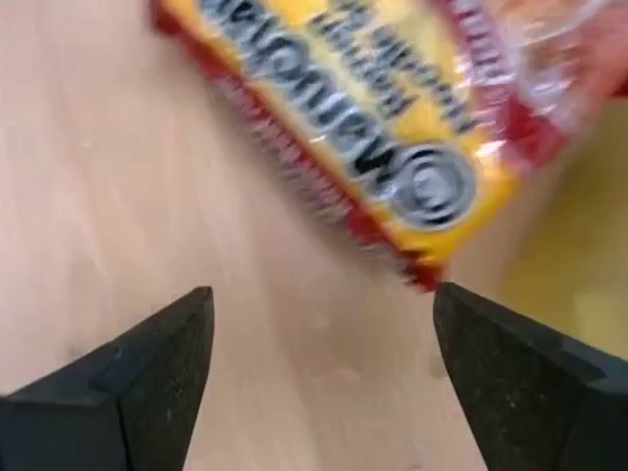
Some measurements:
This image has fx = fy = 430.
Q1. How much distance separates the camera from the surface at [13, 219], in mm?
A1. About 129 mm.

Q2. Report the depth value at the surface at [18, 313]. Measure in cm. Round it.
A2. 13 cm or so.

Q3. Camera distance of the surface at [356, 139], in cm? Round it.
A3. Roughly 11 cm.

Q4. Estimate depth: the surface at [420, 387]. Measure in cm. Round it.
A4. 14 cm or so.

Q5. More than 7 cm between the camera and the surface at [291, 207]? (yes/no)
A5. Yes.

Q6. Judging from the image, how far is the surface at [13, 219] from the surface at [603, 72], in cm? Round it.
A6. It's about 18 cm.

